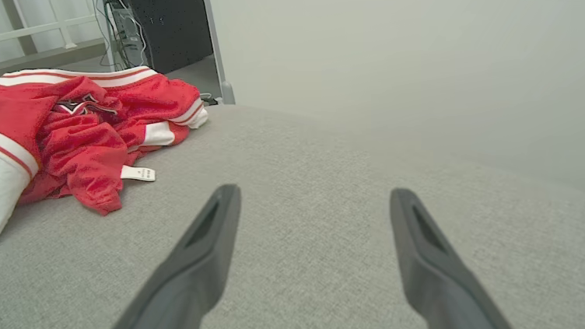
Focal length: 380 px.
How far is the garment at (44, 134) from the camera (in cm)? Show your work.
Actual size: about 12.8 cm
Edges: (24, 71), (63, 195)
Size in pixels = sqrt((63 - 24)^2 + (195 - 71)^2) = 130 px
Depth = focal length * actual size / size in pixels = 380 * 12.8 / 130 = 37.4 cm
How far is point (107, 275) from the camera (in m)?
0.268
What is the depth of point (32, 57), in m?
2.563
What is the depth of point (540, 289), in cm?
22.8
